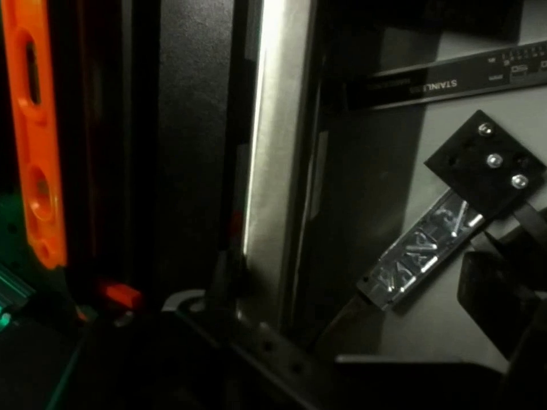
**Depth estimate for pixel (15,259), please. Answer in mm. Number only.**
244

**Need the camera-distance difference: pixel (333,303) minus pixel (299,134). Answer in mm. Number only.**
82

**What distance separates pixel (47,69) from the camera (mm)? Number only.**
174

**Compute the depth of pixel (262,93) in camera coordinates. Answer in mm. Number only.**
146

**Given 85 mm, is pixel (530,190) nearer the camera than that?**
Nope

